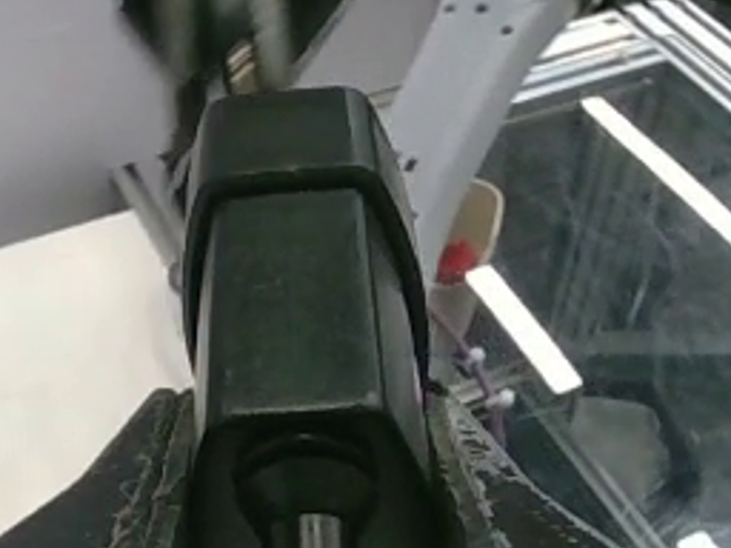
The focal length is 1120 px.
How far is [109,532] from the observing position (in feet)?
0.312

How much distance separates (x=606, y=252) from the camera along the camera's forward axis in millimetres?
840

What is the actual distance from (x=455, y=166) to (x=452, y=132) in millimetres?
18

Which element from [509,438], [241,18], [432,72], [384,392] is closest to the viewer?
[384,392]

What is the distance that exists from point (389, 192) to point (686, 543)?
0.591 meters

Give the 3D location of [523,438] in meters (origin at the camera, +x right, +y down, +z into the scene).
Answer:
(0.099, 0.104, 0.710)

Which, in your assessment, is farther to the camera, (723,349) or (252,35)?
(723,349)

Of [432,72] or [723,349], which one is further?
[723,349]

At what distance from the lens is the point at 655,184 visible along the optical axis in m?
0.901

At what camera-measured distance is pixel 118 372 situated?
72.6cm

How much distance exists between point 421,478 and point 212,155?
4.4 cm

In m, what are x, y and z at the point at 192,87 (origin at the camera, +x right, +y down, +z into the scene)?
(-0.032, -0.034, 0.204)

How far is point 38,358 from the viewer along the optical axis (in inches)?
28.74

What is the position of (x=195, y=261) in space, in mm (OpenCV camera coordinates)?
(-19, -1, 123)

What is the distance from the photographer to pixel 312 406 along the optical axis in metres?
0.103

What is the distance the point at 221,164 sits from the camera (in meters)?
0.125

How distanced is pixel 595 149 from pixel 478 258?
0.195 metres

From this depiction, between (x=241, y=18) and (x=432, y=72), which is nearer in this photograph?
(x=241, y=18)

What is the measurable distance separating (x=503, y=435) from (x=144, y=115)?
1.202 feet

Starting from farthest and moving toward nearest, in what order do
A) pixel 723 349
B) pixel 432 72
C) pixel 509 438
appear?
pixel 723 349 > pixel 509 438 > pixel 432 72

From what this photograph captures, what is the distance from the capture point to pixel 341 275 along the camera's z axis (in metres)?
0.114

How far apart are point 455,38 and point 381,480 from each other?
50.8cm

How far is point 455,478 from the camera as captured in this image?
110 millimetres
